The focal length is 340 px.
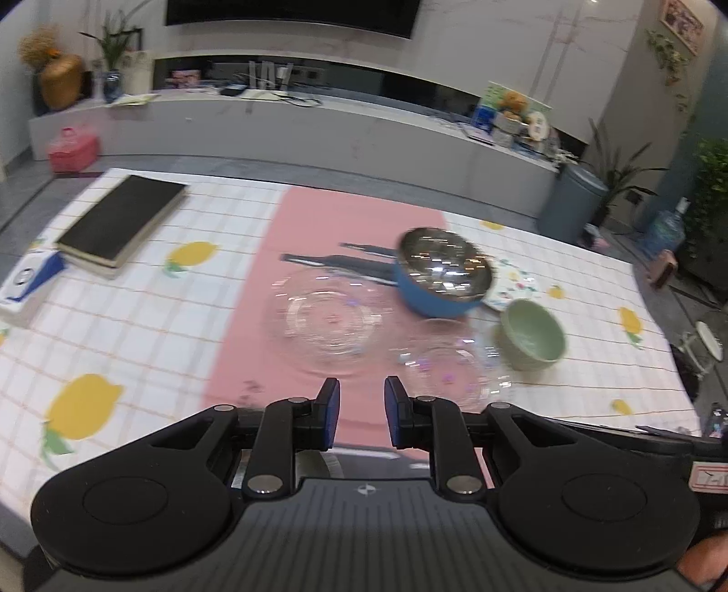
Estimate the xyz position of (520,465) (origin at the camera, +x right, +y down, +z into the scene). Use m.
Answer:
(0.034, 0.035, 0.063)

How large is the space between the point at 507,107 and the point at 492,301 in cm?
145.5

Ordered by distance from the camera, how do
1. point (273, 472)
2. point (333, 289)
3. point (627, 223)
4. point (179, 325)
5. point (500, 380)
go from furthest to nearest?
point (627, 223)
point (333, 289)
point (500, 380)
point (179, 325)
point (273, 472)

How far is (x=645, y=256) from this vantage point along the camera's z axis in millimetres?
1826

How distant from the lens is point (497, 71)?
4.299ft

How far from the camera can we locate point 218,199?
0.508 m

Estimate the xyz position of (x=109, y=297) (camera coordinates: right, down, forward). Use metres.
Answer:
(-0.317, -0.009, 0.335)

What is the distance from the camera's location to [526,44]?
1175mm

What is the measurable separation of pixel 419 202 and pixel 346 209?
0.993 meters

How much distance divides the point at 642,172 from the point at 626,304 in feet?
5.942

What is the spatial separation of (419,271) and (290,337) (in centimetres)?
17.6

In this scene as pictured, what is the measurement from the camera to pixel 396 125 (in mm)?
1346

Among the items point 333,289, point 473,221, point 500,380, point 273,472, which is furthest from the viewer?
point 473,221

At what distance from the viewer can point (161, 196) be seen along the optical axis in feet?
1.480

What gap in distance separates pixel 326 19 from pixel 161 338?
4.896 ft

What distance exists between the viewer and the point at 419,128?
1353 mm

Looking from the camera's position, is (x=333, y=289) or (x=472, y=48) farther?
(x=472, y=48)

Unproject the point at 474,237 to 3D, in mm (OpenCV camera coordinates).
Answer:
(196, -122, 581)

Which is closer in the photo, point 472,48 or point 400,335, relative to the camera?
point 400,335

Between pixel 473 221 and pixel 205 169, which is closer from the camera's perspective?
pixel 473 221

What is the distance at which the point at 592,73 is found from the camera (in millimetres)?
1208

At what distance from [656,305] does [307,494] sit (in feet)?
7.068

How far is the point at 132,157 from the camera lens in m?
1.340
